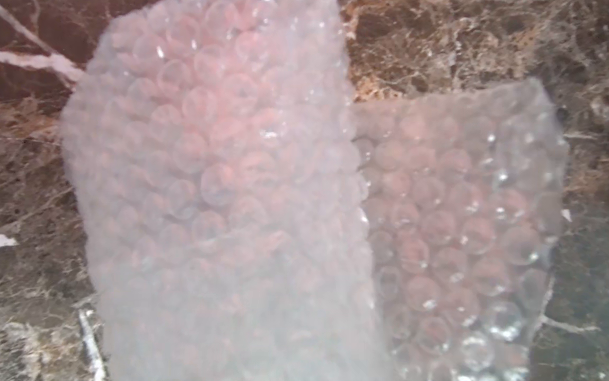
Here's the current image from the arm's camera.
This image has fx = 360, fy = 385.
Can you tell me whether the point at column 529, row 53 or the point at column 74, row 48 is closer to the camera? Reply in plain English.

Looks like the point at column 74, row 48.

Depth of the point at column 569, row 325 from the viewer? Reply in plain English.

It's roughly 21.3 cm from the lens.

quick check: the point at column 584, row 230 or the point at column 56, row 281 closer to cam? Reply in plain English.

The point at column 56, row 281 is closer to the camera.

How far is the point at column 27, row 360 from me, looking through this camera? Reply in plain English.

About 13.8 cm.

Less than 30 cm from the camera: is that where the point at column 8, row 141 is?

Yes.

how far is the point at column 27, row 360 from the point at column 56, row 281 in real life
Reply in plain English.

Roughly 3.2 cm in a straight line.

